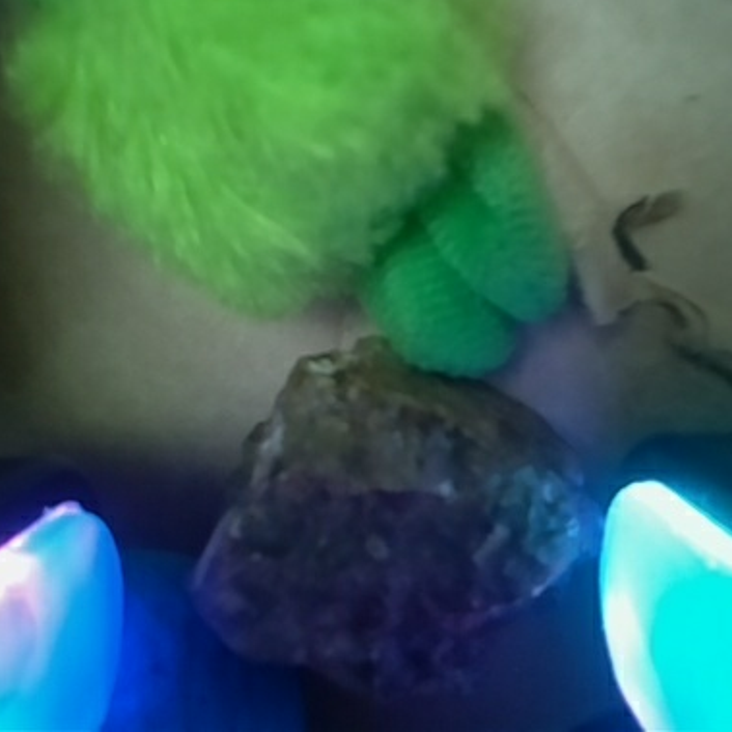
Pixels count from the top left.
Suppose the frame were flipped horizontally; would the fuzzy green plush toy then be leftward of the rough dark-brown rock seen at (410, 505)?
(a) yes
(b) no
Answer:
b
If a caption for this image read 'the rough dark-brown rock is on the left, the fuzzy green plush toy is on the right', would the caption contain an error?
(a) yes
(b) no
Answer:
a
